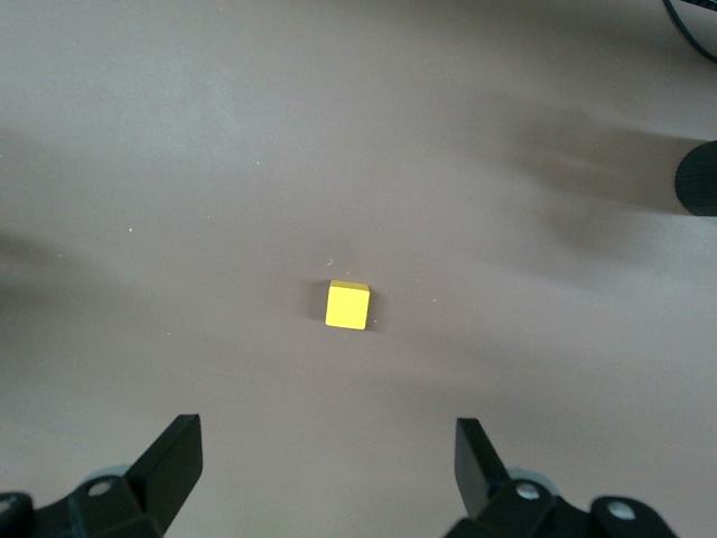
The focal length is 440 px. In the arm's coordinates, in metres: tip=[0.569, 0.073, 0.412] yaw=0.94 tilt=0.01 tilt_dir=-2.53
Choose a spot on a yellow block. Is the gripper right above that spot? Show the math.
Yellow block: at (347, 308)
Where the gripper would land: (353, 281)
Gap right in the picture: about -0.007 m
Gap up in the picture: about -0.028 m
Picture right, in the arm's axes = (cos(yaw), sin(yaw)) = (cos(0.94), sin(0.94)) = (0.590, 0.808)
Picture up, in the arm's axes = (-sin(yaw), cos(yaw)) = (-0.808, 0.590)
Move = gap right * picture right + gap up * picture up = -0.007 * (0.590, 0.808) + (-0.028) * (-0.808, 0.590) = (0.018, -0.022) m
Goal = tip + move = (0.569, 0.073) + (0.018, -0.022) = (0.587, 0.051) m
Distance to move = sqrt(0.018^2 + (-0.022)^2) = 0.028 m
Lined up (within 0.02 m)? 0.028 >= 0.02, so no
